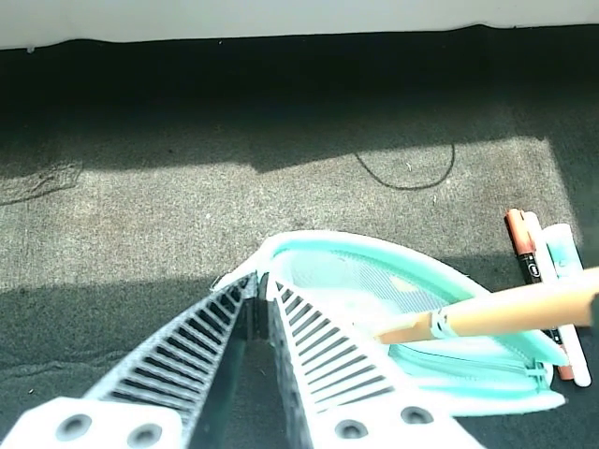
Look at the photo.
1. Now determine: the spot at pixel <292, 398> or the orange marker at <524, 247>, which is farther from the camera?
The orange marker at <524, 247>.
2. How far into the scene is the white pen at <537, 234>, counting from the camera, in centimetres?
30 cm.
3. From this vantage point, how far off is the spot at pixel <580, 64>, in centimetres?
34 cm.
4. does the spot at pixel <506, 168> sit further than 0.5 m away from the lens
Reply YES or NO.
NO.
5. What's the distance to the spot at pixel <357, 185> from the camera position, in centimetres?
31 cm.
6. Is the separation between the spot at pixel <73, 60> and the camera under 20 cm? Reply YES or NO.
NO.
